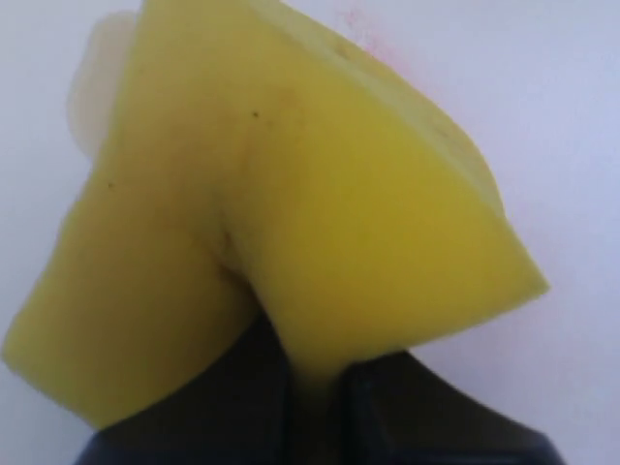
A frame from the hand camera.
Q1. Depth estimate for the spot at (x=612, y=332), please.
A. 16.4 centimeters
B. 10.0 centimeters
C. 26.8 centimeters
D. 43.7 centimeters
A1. A

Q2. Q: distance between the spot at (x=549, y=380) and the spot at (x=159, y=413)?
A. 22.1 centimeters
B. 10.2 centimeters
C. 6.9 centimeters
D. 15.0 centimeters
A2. D

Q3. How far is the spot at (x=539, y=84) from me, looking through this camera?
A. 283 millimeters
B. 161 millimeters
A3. B

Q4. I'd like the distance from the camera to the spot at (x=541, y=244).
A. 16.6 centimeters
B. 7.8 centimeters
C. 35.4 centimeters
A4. A

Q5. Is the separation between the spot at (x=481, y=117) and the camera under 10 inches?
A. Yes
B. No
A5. A

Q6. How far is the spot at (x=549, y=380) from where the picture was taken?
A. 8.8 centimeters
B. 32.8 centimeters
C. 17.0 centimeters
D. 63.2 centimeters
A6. C

